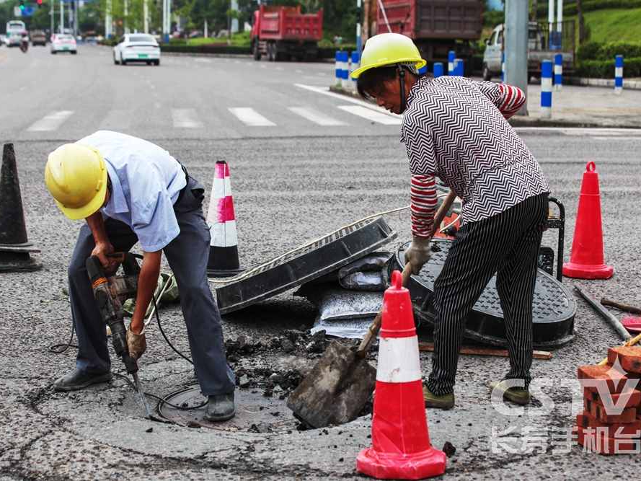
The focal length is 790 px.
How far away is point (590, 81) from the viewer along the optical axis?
27.5 meters

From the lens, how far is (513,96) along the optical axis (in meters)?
3.65

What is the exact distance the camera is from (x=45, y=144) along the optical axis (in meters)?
12.2

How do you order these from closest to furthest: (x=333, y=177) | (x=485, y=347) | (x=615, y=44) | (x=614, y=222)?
(x=485, y=347) → (x=614, y=222) → (x=333, y=177) → (x=615, y=44)

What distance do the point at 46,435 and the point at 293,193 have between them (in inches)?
228

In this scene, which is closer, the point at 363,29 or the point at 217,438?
the point at 217,438

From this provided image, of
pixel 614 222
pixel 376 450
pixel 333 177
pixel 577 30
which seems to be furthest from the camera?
pixel 577 30

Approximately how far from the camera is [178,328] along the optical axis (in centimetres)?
488

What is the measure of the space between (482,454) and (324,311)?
70.2 inches

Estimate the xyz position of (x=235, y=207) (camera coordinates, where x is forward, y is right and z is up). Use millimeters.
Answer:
(8294, -890, 347)

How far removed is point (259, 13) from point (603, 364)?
42.8 metres

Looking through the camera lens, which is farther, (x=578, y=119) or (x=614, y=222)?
(x=578, y=119)

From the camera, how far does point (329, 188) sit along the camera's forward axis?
9.21 m

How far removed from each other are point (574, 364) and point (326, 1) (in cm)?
5079

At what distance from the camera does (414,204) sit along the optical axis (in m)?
3.41

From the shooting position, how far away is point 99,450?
3.20 m

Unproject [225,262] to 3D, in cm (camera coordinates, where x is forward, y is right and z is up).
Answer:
(590, -71, -16)

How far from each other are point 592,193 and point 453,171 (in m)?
3.00

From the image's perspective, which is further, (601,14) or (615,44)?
(601,14)

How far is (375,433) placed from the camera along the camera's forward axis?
9.72ft

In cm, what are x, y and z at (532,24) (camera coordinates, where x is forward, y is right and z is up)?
(2710, 721, 736)

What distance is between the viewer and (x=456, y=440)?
10.7ft

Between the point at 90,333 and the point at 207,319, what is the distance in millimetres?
672
